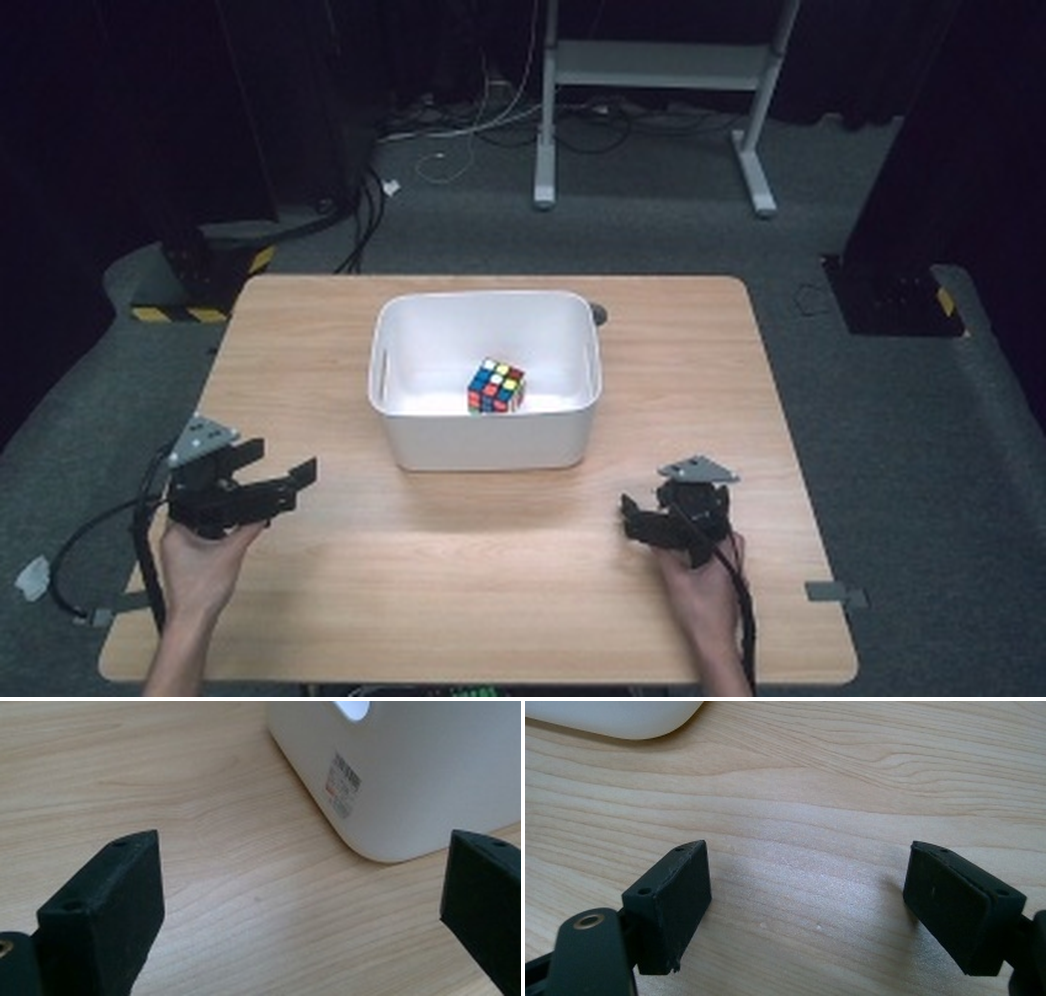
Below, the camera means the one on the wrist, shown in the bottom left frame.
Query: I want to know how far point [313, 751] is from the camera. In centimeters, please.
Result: Approximately 25.4 centimeters.
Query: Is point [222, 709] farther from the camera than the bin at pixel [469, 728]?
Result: Yes.
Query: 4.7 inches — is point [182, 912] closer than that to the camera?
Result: No.
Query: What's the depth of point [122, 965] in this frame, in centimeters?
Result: Approximately 7.6 centimeters.
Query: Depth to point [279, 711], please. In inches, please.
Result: Approximately 11.2 inches.
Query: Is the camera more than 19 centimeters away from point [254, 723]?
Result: Yes.
